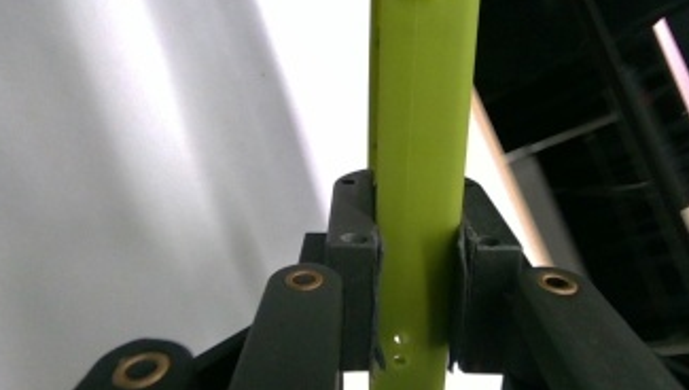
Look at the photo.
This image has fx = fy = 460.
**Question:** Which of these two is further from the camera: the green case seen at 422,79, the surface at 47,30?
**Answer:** The farther one is the surface at 47,30.

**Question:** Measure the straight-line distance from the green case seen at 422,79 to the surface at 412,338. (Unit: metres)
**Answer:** Approximately 0.046 m.

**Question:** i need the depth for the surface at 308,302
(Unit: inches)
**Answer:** 2.6 in from the camera.

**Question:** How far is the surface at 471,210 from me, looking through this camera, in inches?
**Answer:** Depth: 3.3 in.

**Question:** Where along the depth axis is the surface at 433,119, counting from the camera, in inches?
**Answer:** The depth is 2.9 in.

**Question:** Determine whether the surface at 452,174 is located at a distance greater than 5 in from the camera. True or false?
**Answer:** False

